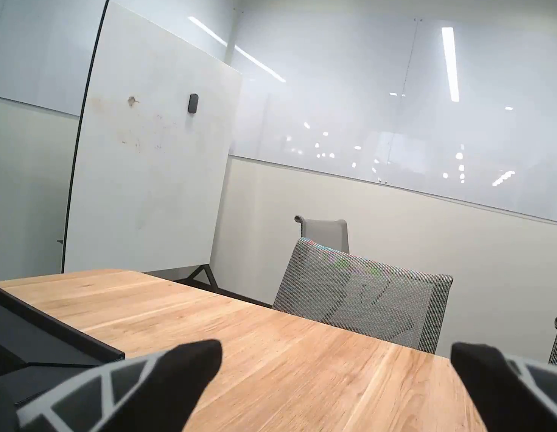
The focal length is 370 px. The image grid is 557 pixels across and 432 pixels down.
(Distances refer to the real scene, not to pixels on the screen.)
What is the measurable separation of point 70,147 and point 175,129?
61.9cm

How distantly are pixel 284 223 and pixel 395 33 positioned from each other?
160.8cm

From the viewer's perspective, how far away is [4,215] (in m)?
1.851

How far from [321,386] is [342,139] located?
2324mm

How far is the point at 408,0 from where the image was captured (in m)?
2.505

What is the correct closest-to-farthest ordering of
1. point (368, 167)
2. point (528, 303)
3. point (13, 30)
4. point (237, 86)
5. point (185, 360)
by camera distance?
1. point (185, 360)
2. point (13, 30)
3. point (528, 303)
4. point (368, 167)
5. point (237, 86)

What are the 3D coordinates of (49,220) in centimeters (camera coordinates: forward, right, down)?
(207.3, -128.3, 1.5)

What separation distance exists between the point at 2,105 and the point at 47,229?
69.1 cm

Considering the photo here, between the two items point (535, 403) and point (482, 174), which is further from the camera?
point (482, 174)

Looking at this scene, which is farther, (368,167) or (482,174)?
(368,167)

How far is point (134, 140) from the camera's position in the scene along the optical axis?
217.7 centimetres

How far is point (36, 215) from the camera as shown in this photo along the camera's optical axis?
2.008 meters

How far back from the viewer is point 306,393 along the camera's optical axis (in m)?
0.539

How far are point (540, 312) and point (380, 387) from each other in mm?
2089

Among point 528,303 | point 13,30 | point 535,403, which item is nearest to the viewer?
point 535,403

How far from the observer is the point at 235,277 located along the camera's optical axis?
10.086ft

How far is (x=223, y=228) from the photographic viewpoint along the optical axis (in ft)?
10.309

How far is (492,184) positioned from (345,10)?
169.0cm

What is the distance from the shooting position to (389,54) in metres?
2.557

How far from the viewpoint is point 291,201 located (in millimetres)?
2867

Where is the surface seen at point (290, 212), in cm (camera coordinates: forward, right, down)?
(286.4, 8.3, -4.2)

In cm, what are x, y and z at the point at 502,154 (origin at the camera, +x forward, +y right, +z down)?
(218.7, 143.4, -42.1)

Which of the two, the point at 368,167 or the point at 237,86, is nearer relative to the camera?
the point at 368,167
